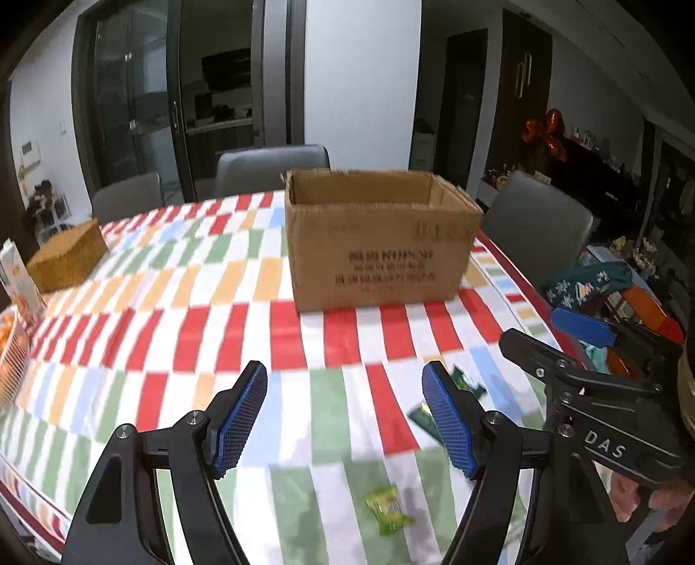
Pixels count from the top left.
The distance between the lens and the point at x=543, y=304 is 38.0 cm.
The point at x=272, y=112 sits 124.2 cm from the camera.
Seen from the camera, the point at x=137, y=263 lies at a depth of 44.0 cm.
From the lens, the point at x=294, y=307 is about 36.3 cm away.
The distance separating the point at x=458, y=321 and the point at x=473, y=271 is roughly 14.0 cm.
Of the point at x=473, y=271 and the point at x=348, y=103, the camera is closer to the point at x=473, y=271.
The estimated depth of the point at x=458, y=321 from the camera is 35.0 cm.
